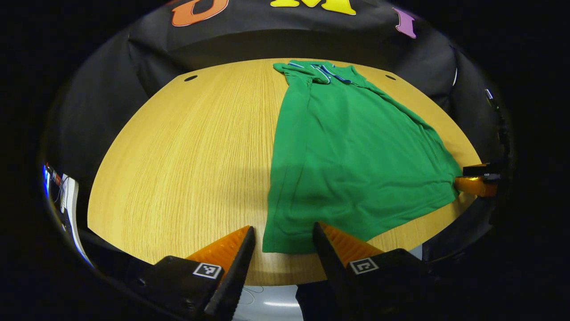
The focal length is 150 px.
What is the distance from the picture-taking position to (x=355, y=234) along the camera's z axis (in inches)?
4.97

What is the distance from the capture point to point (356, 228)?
130 millimetres

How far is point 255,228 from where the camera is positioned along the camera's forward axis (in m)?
0.131

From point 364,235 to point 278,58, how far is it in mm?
649

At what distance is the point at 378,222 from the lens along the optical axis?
12.9 cm

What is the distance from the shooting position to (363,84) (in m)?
0.301

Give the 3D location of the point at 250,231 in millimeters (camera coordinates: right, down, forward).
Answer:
(-33, 72, 118)

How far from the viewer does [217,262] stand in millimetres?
64

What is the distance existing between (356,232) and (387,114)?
27.0 centimetres

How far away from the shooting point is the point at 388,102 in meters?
0.266

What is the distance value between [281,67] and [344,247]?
0.455 meters

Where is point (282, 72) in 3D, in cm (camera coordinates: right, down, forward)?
(-0.8, -28.6, 32.1)

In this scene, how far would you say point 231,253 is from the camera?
7.9 cm
